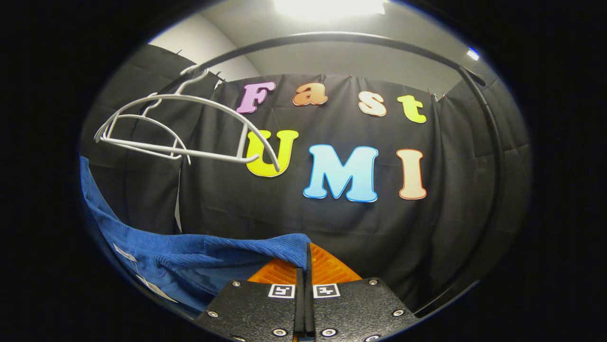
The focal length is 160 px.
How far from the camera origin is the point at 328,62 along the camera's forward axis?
1.78m

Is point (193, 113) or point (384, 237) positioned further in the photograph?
point (193, 113)

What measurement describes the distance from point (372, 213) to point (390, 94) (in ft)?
2.83

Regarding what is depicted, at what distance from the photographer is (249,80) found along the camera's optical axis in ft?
3.08

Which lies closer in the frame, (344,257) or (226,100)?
(344,257)

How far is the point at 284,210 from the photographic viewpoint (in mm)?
710

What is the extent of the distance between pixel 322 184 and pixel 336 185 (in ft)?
0.22

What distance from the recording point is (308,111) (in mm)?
808

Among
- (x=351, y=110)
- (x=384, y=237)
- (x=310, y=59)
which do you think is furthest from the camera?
(x=310, y=59)

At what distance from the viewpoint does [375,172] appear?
672 mm

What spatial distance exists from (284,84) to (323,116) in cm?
43.3

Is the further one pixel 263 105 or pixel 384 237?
pixel 263 105

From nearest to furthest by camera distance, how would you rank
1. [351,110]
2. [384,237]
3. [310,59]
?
[384,237] < [351,110] < [310,59]

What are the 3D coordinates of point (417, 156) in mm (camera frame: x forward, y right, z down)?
(632, 593, -104)

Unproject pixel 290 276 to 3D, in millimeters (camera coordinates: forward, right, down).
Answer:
(84, -9, 82)

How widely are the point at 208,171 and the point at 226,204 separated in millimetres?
265

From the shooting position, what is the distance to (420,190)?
23.45 inches

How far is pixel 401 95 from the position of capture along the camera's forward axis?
0.74 meters

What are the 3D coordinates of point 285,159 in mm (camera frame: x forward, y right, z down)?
(774, -98, -88)

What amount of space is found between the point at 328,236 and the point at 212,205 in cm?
67.4

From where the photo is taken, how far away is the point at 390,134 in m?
0.70

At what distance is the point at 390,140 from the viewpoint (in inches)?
27.23

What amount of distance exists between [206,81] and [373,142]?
140.6cm
